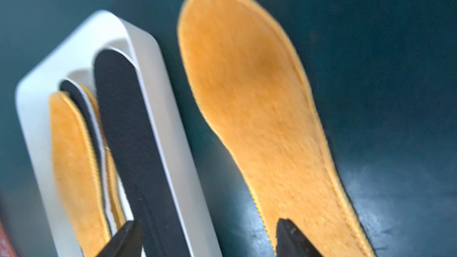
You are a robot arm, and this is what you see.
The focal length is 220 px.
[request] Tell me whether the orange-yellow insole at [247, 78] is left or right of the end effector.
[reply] Right, that's it.
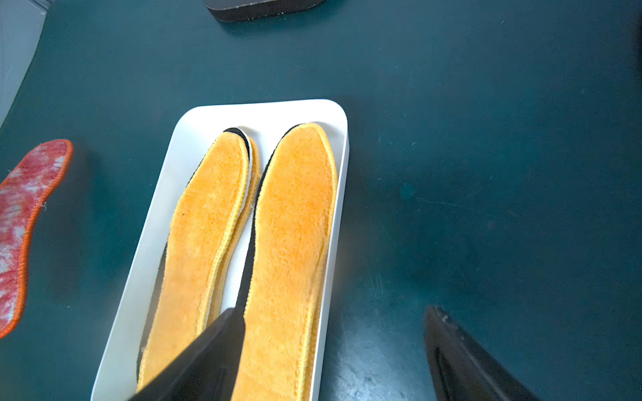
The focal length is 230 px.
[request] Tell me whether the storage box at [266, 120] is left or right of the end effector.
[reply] Left, that's it.
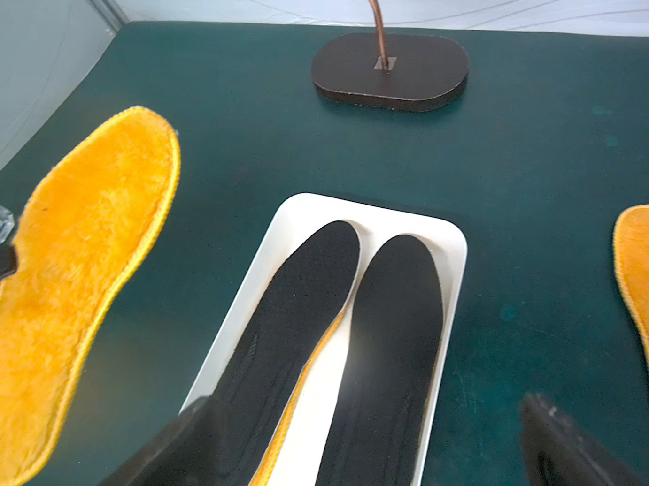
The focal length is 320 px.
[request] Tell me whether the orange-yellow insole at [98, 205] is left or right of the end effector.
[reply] Left, that's it.
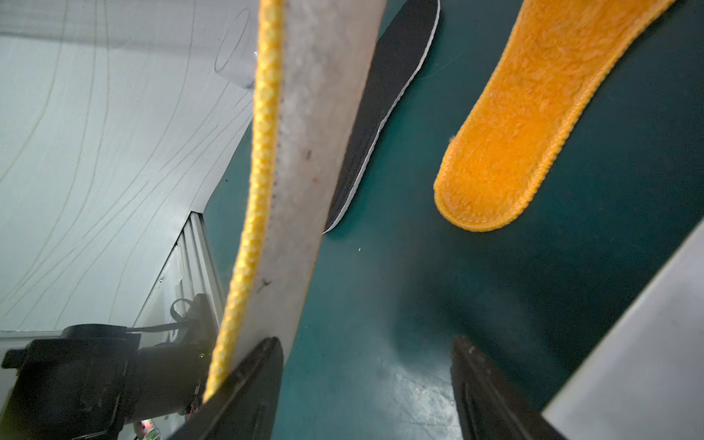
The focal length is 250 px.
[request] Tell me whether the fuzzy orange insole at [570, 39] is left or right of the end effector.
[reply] Right, that's it.
